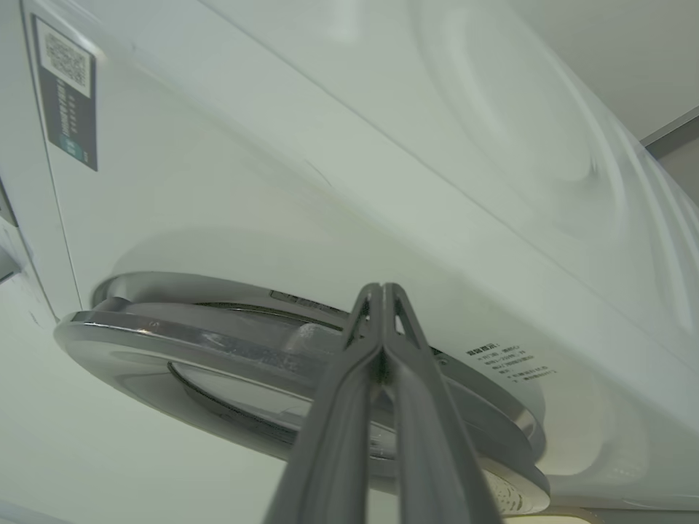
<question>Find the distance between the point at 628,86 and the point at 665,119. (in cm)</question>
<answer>9.6</answer>
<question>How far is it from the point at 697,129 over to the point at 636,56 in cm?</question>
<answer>18.6</answer>
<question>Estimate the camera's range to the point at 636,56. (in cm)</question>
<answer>55.3</answer>
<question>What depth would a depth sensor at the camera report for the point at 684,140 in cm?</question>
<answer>61.4</answer>
